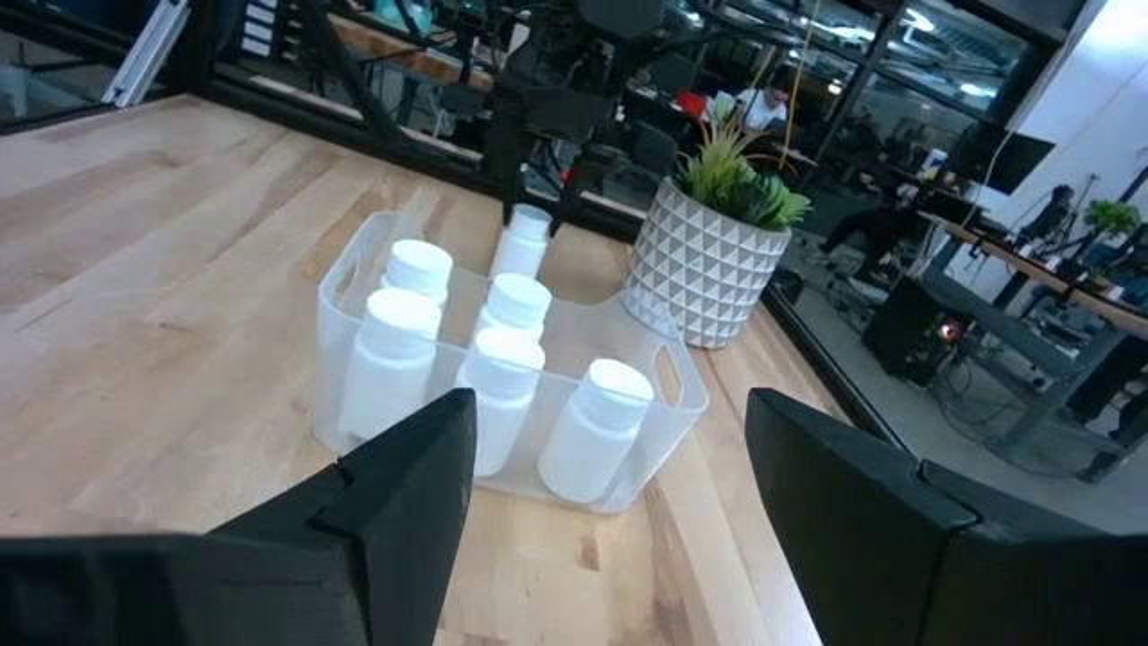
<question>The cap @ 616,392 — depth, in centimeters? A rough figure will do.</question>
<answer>28 centimeters</answer>
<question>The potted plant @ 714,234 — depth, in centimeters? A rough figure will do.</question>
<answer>50 centimeters</answer>
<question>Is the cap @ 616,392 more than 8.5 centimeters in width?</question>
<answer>no</answer>
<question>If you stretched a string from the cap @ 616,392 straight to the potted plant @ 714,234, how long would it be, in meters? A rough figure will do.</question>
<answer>0.27 meters</answer>
